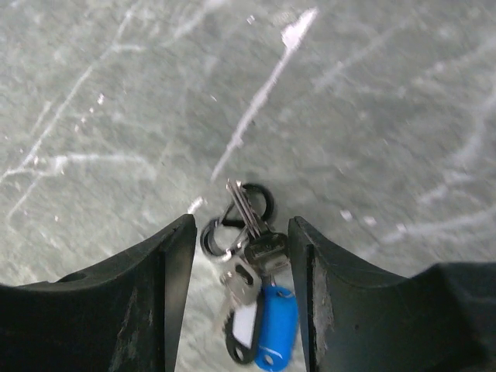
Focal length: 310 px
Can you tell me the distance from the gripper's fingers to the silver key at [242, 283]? ~1.4 inches.
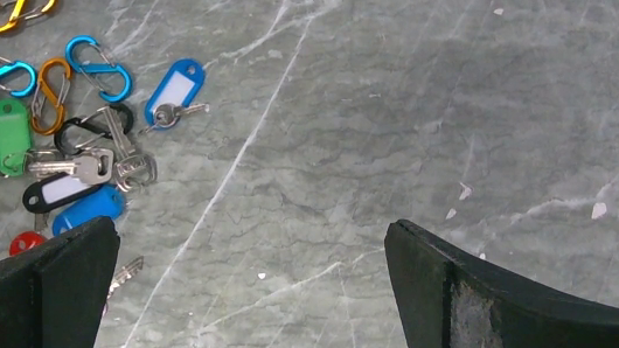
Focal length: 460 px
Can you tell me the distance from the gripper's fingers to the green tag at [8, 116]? ~8.6 inches.
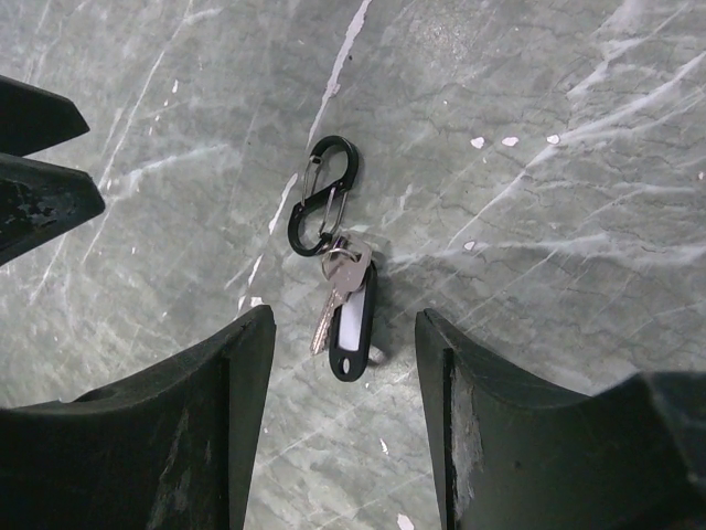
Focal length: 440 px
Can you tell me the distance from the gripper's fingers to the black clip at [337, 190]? ~2.1 inches.
